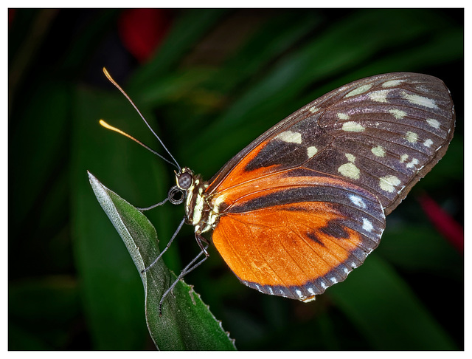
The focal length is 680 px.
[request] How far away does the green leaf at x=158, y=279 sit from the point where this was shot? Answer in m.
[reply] That's 0.097 metres.
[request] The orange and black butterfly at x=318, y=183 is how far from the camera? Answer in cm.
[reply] The camera is 11.8 centimetres from the orange and black butterfly at x=318, y=183.
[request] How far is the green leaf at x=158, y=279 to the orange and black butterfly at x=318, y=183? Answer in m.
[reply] ~0.036 metres
